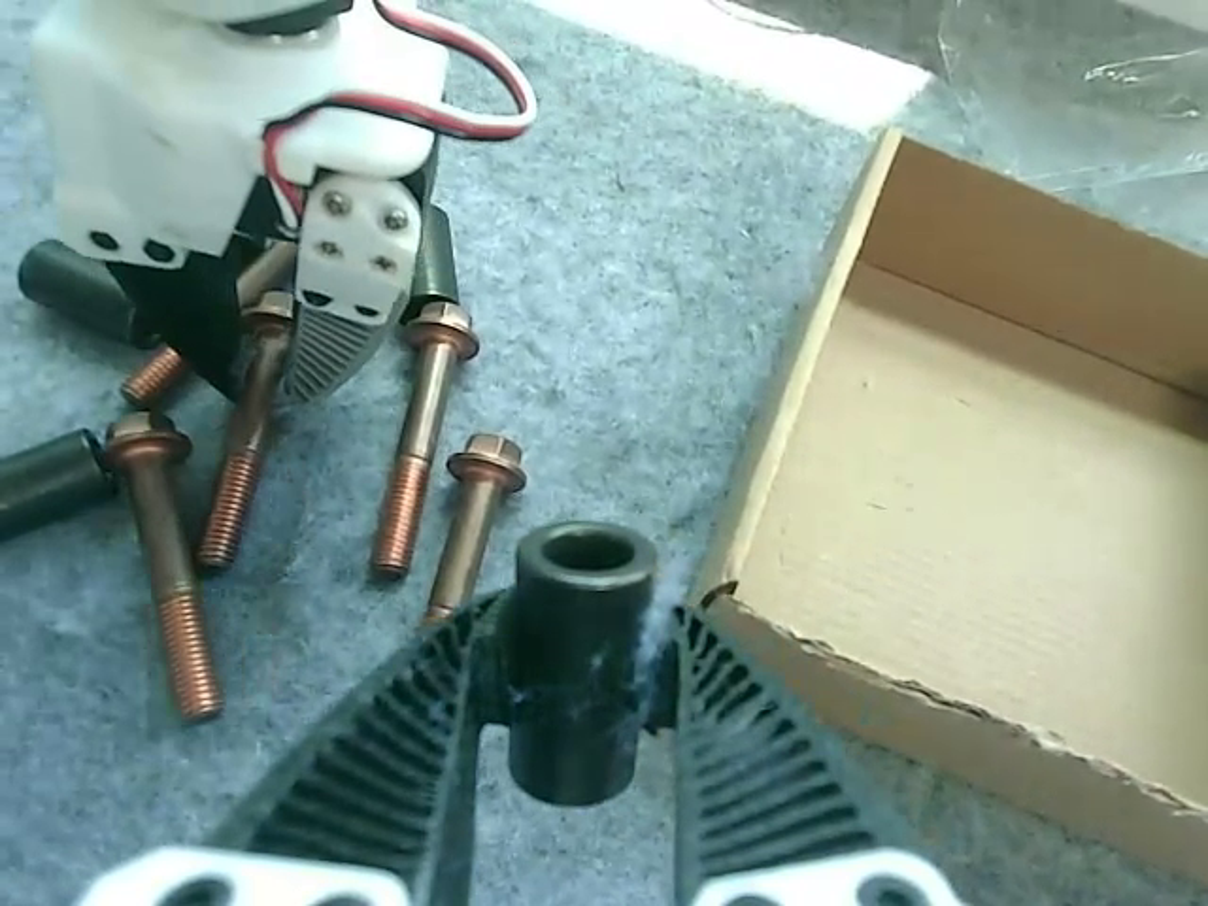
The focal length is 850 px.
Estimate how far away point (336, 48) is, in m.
0.150
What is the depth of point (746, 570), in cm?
22.3
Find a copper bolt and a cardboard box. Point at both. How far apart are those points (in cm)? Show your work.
Copper bolt: at (144, 442), depth ≈ 20.3 cm
Cardboard box: at (957, 552), depth ≈ 23.6 cm
Difference in the image plane ≈ 20.8 cm
Depth difference = 23.6 − 20.3 = 3.3 cm
Total distance = √(difference in the image plane² + depth difference²) = √(20.8² + 3.3²) = 21.1 cm
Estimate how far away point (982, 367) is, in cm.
26.8
